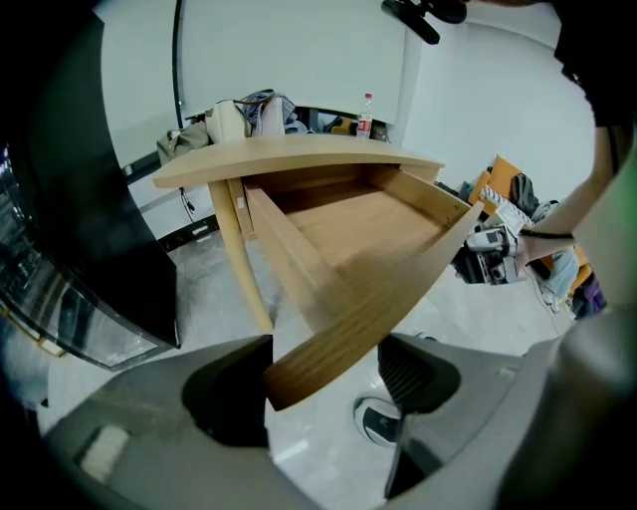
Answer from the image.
Of the point at (x=364, y=362) and the table leg near (x=239, y=249), the more remote from the camera is the point at (x=364, y=362).
The depth of the point at (x=431, y=134) is 136.3 centimeters.
The depth of the point at (x=299, y=129) exceeds that of the point at (x=424, y=334) by 24.7 centimeters.
From where the picture was taken, the point at (x=280, y=296) is about 50.9 centimeters away.
Between the point at (x=243, y=213) and the point at (x=290, y=161), the greater distance from the camera belongs to the point at (x=243, y=213).
